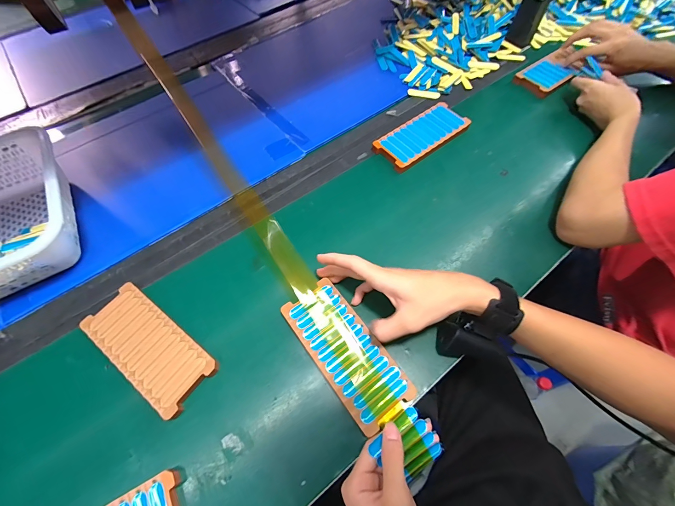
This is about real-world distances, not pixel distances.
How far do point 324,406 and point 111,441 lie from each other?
23.6cm

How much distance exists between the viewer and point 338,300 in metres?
0.385

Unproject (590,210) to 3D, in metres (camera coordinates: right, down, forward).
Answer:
(0.321, -0.053, 0.380)

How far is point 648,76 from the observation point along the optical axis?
1.995ft

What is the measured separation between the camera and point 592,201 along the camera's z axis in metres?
0.381

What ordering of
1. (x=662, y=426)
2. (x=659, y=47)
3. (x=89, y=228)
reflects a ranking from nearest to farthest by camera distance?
(x=662, y=426), (x=89, y=228), (x=659, y=47)

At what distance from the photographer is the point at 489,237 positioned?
0.443 metres

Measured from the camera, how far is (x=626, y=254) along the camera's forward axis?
519 mm

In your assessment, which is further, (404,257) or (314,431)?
(404,257)

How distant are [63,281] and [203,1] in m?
0.863

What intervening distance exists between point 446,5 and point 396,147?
0.497m

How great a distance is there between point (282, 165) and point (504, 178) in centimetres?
37.5

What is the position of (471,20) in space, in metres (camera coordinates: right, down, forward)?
(0.307, -0.533, 0.687)

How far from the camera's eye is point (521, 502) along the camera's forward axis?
1.203 ft

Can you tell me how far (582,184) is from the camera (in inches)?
16.03

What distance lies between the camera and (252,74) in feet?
2.239

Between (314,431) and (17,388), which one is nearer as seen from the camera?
(314,431)

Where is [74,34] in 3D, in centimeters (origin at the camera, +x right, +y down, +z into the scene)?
(-68.2, -56.7, 77.7)

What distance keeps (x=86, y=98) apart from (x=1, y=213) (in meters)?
0.311

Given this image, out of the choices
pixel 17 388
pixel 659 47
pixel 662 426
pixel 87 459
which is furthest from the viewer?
pixel 659 47

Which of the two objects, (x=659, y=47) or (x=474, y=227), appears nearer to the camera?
(x=474, y=227)

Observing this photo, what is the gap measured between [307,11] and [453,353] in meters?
0.913

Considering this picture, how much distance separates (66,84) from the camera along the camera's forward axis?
818mm
